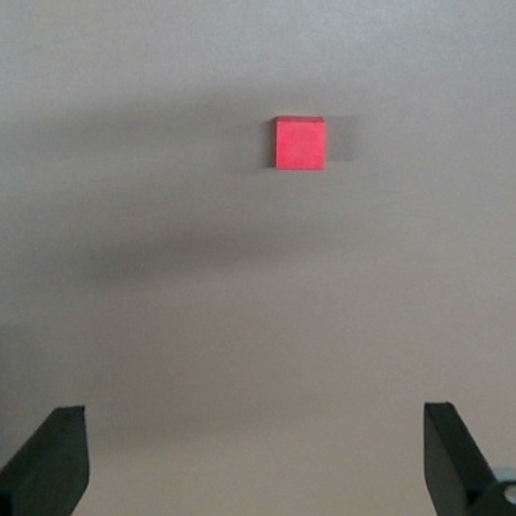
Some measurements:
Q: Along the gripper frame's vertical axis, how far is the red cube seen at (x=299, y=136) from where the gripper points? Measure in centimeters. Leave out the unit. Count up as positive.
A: 8.0
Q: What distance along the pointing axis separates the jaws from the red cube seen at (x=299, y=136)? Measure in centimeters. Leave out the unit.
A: 26.0
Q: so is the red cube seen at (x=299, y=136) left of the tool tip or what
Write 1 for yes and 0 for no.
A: 0
